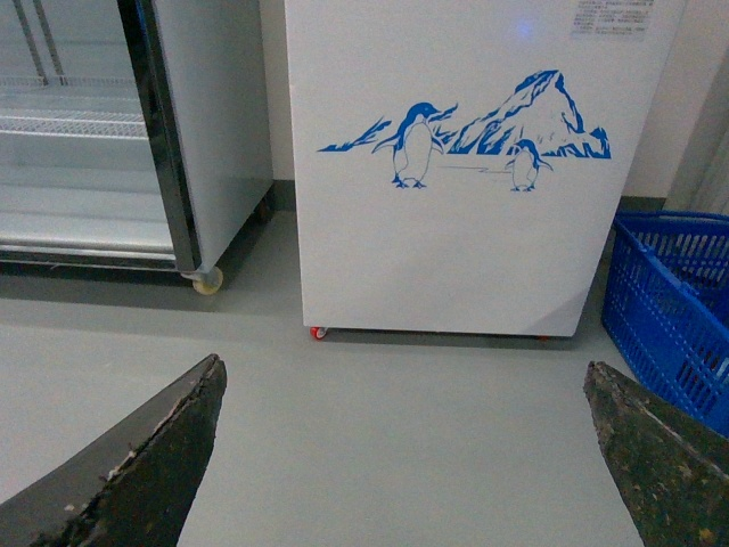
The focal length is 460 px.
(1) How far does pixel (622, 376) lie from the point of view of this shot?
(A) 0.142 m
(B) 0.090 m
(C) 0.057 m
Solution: (B)
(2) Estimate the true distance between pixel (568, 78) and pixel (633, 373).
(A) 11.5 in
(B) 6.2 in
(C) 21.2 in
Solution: (C)
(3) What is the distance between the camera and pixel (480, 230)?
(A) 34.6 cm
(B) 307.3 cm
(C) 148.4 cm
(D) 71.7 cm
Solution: (D)
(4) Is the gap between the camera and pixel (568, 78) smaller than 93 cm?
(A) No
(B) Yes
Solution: (B)
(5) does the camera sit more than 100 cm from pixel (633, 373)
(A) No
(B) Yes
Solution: (A)
